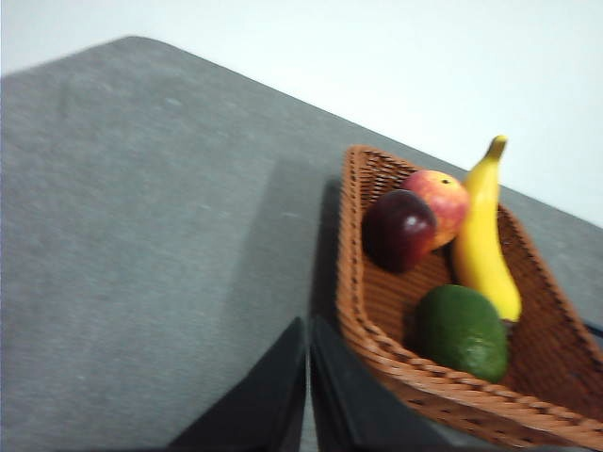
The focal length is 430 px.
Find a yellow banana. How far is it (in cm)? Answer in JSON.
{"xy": [482, 240], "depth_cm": 39.2}
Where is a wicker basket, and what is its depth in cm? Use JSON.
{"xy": [367, 340], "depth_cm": 21.8}
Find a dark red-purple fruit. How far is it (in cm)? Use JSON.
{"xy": [398, 229], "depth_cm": 34.4}
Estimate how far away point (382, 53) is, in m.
0.65
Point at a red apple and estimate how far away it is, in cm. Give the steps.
Pixel: (440, 201)
Opposite edges: (426, 170), (455, 233)
Apparent size = sqrt((455 - 426)**2 + (233 - 170)**2) = 69 px
True size ~ 6.6 cm
Depth = focal length * true size / apparent size = 430 * 6.6 / 69 = 41.1 cm
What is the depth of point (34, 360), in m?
0.21
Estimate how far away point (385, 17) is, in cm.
62.6
